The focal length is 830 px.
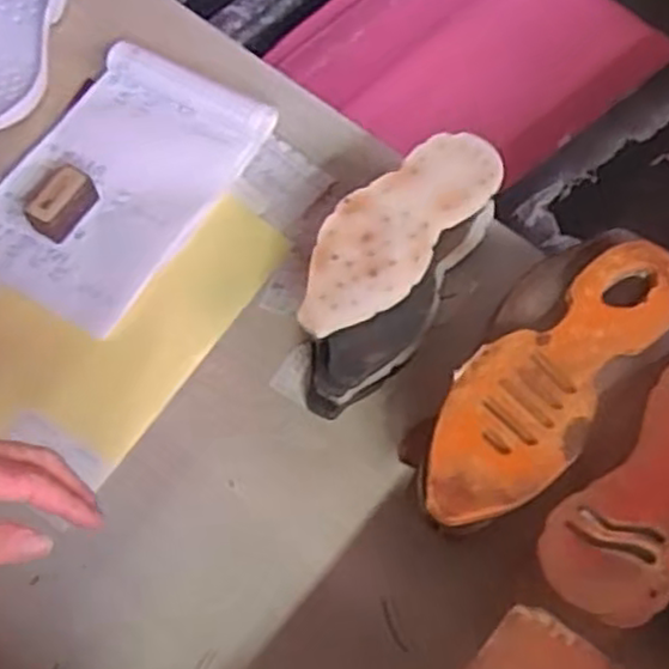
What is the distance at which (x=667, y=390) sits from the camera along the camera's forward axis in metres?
0.643

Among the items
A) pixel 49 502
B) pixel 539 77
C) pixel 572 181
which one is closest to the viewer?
pixel 49 502

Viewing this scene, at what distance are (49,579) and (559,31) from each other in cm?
141.1

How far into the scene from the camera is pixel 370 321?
2.275 ft

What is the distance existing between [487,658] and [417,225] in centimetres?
37.2

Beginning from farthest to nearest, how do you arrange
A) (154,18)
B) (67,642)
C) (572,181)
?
(572,181) > (154,18) > (67,642)

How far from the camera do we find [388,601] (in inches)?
27.81

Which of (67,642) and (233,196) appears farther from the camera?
(233,196)

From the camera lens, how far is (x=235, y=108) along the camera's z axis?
87.9cm

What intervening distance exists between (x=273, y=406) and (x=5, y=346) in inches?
9.91

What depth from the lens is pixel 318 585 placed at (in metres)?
0.720

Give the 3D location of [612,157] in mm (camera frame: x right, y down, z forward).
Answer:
(431, -275, 1287)

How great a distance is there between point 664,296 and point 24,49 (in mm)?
715

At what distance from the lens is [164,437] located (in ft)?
2.452

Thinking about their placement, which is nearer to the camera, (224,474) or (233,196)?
(224,474)

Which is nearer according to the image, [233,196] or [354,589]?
[354,589]

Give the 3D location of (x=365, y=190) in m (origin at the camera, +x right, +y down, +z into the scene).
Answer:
(0.028, -0.128, 0.741)

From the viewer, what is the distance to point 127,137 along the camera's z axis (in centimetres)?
89.7

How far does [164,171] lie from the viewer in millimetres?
870

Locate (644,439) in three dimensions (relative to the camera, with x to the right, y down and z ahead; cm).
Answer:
(23.5, 8.0, 62.5)

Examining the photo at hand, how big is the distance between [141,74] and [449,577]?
2.002 ft

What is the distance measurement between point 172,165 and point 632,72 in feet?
3.480

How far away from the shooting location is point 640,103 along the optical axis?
1321 mm
